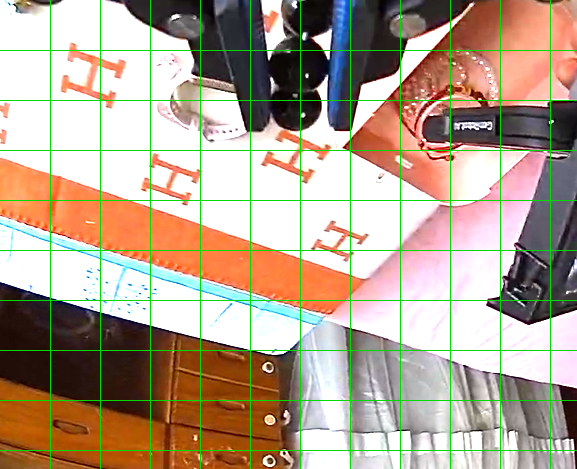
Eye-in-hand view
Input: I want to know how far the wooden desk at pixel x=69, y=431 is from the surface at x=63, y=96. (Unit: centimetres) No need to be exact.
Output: 90
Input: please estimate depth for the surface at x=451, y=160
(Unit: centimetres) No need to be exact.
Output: 38
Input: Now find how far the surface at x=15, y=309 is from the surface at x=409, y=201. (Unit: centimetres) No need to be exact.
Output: 124
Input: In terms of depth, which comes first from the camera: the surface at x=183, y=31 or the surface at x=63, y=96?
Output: surface at x=183, y=31
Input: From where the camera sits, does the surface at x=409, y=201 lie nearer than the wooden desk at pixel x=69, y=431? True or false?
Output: true
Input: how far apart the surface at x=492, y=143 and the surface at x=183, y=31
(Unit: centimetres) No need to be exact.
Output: 17
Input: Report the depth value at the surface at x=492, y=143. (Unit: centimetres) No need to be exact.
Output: 20
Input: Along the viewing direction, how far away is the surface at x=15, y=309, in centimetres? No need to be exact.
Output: 122
